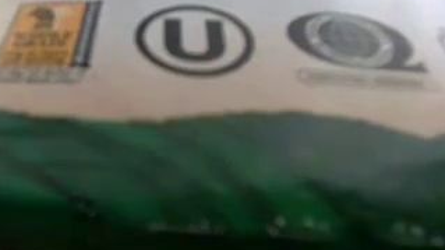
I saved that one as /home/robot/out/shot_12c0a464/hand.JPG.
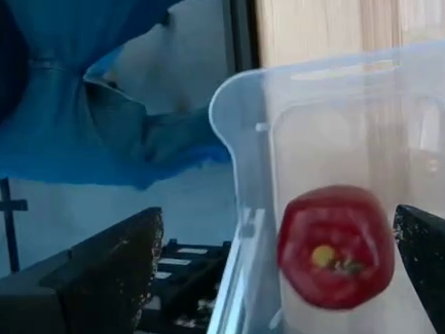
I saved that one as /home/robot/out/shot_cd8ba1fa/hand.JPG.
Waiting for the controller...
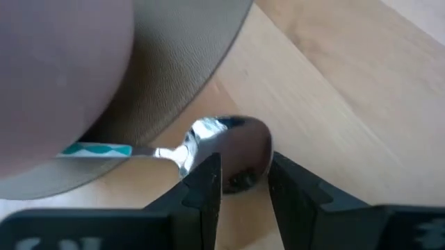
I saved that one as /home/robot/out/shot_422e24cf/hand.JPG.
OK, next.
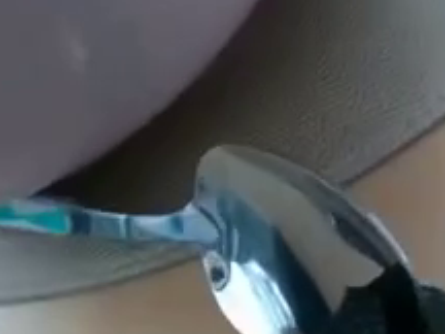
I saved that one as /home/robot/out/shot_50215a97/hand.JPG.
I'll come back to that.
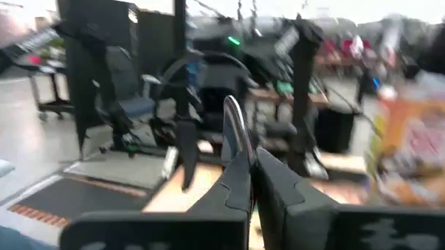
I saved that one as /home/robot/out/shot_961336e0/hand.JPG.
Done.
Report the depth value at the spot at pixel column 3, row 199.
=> 2004mm
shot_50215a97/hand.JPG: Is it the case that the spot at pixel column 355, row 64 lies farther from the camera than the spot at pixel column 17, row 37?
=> yes
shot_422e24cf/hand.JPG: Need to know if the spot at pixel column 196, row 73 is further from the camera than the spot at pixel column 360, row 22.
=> yes
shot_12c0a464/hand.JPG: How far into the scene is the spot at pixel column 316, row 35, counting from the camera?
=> 64mm
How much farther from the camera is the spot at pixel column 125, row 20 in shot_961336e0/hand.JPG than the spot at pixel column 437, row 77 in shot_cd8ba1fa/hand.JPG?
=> 2443mm
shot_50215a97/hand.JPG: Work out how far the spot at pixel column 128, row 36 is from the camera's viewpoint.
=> 108mm
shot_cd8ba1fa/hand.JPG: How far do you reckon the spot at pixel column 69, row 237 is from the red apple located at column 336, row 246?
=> 1777mm
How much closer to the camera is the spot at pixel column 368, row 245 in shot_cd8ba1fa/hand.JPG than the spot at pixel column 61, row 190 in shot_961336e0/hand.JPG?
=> 2088mm
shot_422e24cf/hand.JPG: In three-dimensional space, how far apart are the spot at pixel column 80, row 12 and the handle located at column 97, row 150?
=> 82mm
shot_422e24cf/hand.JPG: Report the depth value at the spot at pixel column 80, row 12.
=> 93mm
